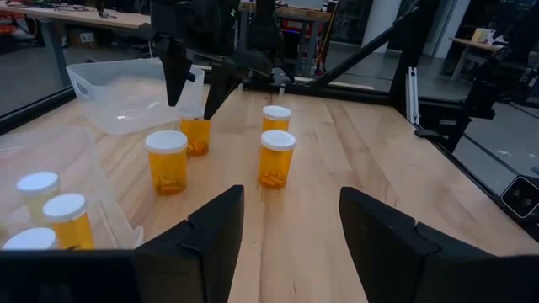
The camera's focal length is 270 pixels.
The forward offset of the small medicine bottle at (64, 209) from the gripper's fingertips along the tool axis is 3.2 in.
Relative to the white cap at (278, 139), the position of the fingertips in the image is lower.
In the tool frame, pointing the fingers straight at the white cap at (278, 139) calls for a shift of 0.1 in left and 1.7 in down.
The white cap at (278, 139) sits 9.1 in from the gripper's fingertips.
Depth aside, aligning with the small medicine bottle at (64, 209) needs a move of 6.6 in left and 2.1 in down.
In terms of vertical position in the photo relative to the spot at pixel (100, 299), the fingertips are further up.
